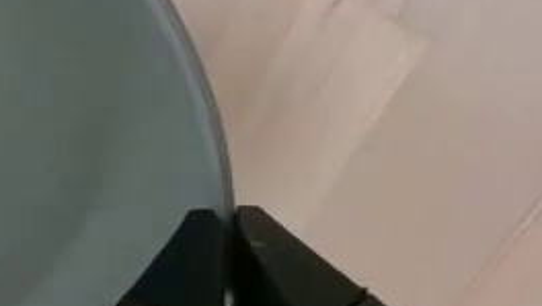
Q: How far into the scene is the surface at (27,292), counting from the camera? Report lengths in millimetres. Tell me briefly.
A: That's 141mm.
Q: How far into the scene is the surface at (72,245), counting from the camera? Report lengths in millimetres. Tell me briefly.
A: That's 139mm.
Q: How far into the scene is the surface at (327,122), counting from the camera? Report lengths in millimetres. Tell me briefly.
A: That's 177mm.
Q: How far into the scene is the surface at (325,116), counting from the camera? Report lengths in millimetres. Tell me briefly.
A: That's 176mm.
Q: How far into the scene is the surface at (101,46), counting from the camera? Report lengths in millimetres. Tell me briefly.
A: That's 126mm.
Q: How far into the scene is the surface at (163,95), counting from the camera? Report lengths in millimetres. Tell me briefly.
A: That's 120mm.
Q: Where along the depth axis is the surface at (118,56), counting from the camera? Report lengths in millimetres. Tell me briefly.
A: 125mm or so.
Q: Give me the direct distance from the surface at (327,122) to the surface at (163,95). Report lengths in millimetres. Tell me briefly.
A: approx 66mm
